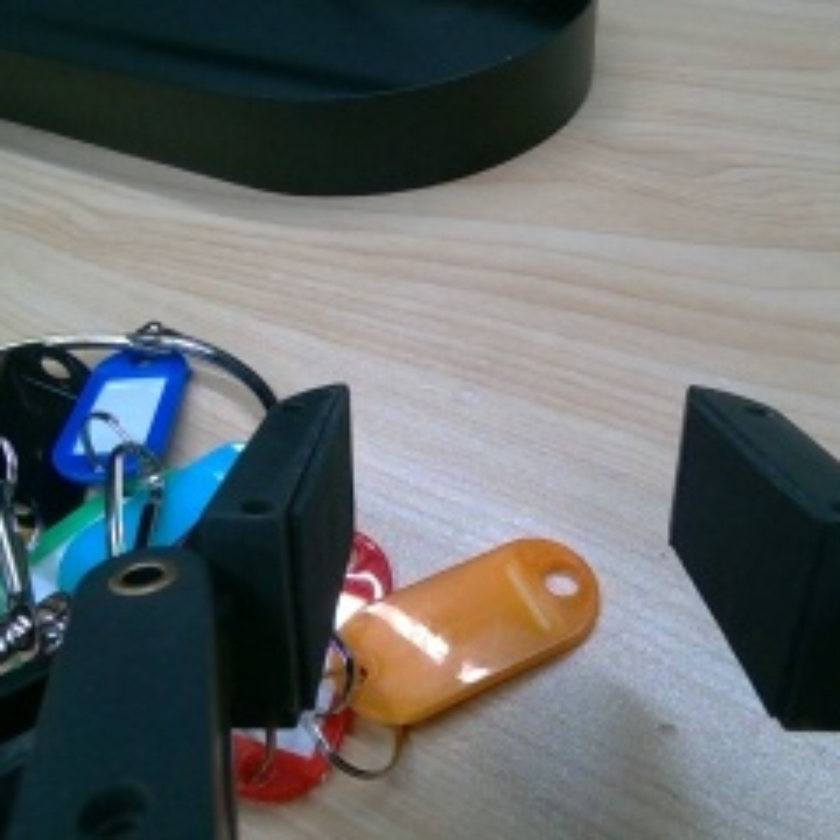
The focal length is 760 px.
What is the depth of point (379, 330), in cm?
18.4
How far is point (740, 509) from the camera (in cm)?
8.6
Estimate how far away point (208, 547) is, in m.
0.071
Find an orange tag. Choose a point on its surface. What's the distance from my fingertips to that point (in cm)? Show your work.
Where the fingertips would meet: pixel (513, 464), depth: about 11.2 cm
Orange tag: pixel (474, 624), depth: about 12.7 cm
Forward = object depth - fingertip depth = 12.7 - 11.2 = 1.5 cm
Right of the fingertips: about -0.5 cm
Down from the fingertips: about 2.8 cm
Total distance = sqrt(forward^2 + right^2 + down^2) = sqrt(1.5^2 + (-0.5)^2 + 2.8^2) = 3.2 cm
